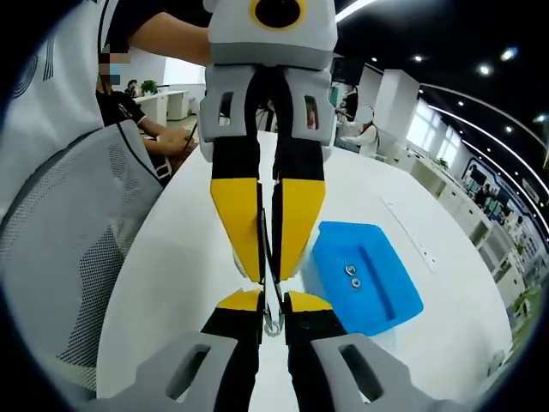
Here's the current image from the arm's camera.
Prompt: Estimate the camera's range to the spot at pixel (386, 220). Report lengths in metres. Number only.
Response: 0.401

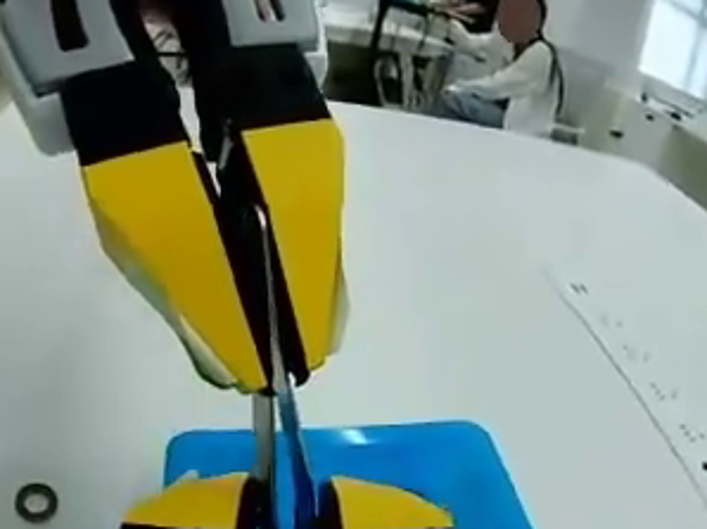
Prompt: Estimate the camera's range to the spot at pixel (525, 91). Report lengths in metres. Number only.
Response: 1.981

